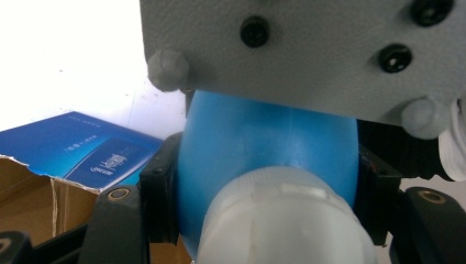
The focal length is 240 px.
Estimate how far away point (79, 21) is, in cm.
33.1
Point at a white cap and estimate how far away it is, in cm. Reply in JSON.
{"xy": [280, 220], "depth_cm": 4.9}
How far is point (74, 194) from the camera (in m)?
0.26
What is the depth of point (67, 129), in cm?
31.0
